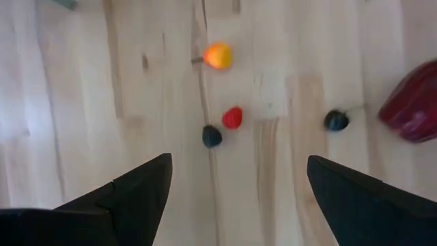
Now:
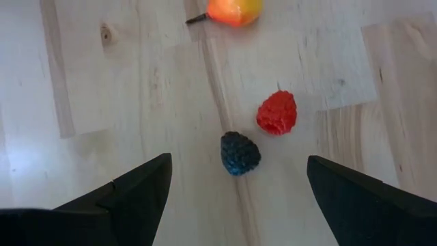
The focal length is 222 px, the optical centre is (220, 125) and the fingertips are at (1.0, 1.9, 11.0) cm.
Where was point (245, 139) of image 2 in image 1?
[215, 130]
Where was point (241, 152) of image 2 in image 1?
[212, 136]
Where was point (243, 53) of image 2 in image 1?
[220, 82]
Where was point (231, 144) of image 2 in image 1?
[208, 132]
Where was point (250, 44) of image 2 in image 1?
[225, 78]
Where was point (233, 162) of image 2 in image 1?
[208, 141]
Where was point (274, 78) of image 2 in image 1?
[235, 98]
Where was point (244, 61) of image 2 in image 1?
[220, 86]
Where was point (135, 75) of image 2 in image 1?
[160, 87]
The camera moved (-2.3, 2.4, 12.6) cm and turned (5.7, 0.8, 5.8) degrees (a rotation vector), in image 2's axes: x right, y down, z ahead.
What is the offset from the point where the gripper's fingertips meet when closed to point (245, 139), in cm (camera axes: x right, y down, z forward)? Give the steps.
In image 1: (215, 130)
Lens distortion: small
Without the rotation = (215, 130) rotated by (-5.7, -0.8, -5.8) degrees = (214, 153)
Disparity in x = 214 - 245 = -31 px
Pixels from centre = 214 - 220 = -6 px
Depth = (focal length * move right - pixels from centre * move ahead) / disparity = (222 * (-2.3) - (-6) * 12.6) / (-31) = (-510.6 - (-75.6)) / (-31) = -435 / (-31) = 14.0 cm
Right of the camera = (x - centre x) * depth / focal length = (245 - 220) * 14.0 / 222 = 1.6 cm
Down from the camera = (y - centre y) * depth / focal length = (139 - 125) * 14.0 / 222 = 0.9 cm
From the fingertips = (right, down, depth) - fingertips = (1.6, 0.9, 14.0) - (1.0, 1.9, 11.0) = (0.6, -1.0, 3.0) cm
Would the fingertips close on that exact spot? no
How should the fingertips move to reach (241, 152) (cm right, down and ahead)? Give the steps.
In image 1: (212, 136)
Lens distortion: small
Without the rotation = (212, 136) rotated by (-5.7, -0.8, -5.8) degrees = (211, 159)
Disparity in x = 211 - 241 = -30 px
Pixels from centre = 211 - 220 = -9 px
Depth = (focal length * move right - pixels from centre * move ahead) / disparity = (222 * (-2.3) - (-9) * 12.6) / (-30) = (-510.6 - (-113.4)) / (-30) = -397.2 / (-30) = 13.2 cm
Right of the camera = (x - centre x) * depth / focal length = (241 - 220) * 13.2 / 222 = 1.2 cm
Down from the camera = (y - centre y) * depth / focal length = (152 - 125) * 13.2 / 222 = 1.6 cm
From the fingertips = (right, down, depth) - fingertips = (1.2, 1.6, 13.2) - (1.0, 1.9, 11.0) = (0.2, -0.3, 2.2) cm
Would the fingertips close on that exact spot? no
